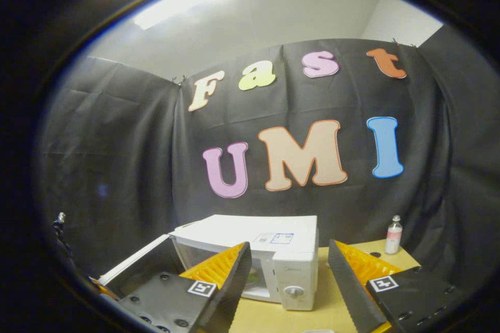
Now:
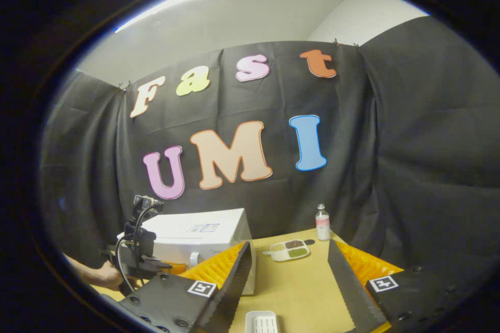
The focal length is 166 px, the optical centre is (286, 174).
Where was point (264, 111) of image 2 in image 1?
[339, 109]
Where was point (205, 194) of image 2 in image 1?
[270, 196]
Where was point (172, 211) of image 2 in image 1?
[233, 212]
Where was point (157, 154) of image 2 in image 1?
[219, 150]
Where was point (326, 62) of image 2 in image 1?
[394, 62]
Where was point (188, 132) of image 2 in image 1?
[255, 128]
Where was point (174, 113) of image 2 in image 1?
[238, 107]
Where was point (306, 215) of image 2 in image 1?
[375, 225]
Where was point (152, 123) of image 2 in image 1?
[213, 117]
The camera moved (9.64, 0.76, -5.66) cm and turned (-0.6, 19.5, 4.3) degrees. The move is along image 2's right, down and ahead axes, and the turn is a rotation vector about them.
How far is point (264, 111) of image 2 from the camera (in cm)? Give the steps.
Match in image 1: (339, 109)
Lens distortion: too large to triangulate
Estimated depth ≈ 85.2 cm
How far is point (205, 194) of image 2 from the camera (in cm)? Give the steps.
Match in image 1: (270, 196)
Lens distortion: too large to triangulate
Estimated depth ≈ 80.9 cm
